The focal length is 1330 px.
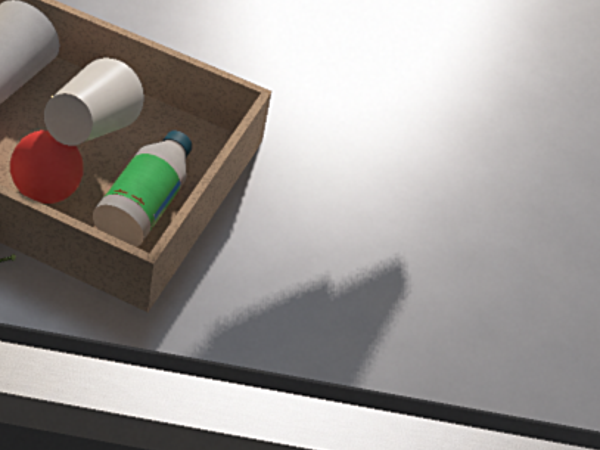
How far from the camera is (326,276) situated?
1.308m

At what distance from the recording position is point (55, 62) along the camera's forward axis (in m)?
1.435

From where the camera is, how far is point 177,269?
128.4cm

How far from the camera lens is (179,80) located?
1388mm

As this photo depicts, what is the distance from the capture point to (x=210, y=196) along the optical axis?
50.74 inches

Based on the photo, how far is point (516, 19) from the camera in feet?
5.255

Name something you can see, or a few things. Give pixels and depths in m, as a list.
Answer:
- cup (3,56): 1.332 m

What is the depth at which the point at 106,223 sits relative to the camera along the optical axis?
1.271m
